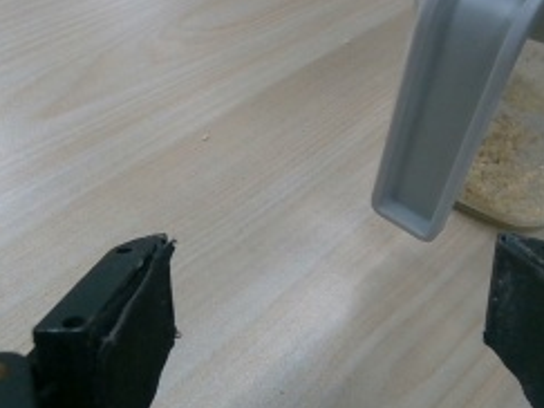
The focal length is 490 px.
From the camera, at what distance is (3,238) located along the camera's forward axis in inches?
6.60

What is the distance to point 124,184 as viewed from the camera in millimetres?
184

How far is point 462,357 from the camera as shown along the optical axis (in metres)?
0.14

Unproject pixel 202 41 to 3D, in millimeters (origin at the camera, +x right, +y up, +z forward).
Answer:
(-35, 81, 250)

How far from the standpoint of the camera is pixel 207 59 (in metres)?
0.24

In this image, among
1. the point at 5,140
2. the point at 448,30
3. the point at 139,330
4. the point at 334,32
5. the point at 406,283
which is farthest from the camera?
the point at 334,32

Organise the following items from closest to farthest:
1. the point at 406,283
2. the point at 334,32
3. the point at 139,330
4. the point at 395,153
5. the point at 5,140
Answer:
the point at 139,330, the point at 395,153, the point at 406,283, the point at 5,140, the point at 334,32

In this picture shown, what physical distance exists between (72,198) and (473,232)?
0.474ft

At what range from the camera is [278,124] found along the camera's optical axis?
207 mm

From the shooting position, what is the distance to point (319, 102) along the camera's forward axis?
0.713 ft

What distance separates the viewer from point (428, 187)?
0.13m

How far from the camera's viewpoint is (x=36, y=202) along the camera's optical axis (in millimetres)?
178

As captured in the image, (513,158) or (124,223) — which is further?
(124,223)

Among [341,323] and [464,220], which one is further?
[464,220]

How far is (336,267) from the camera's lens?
159mm

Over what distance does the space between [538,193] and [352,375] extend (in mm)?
82

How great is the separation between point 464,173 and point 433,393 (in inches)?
2.41

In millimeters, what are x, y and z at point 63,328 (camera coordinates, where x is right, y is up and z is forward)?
(-27, -16, 64)

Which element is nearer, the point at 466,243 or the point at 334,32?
the point at 466,243

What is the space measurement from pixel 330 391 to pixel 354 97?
0.14m

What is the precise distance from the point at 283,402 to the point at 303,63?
0.531 ft

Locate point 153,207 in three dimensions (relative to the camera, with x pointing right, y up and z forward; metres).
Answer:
(-0.042, -0.001, 0.177)

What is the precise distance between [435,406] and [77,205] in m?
0.14
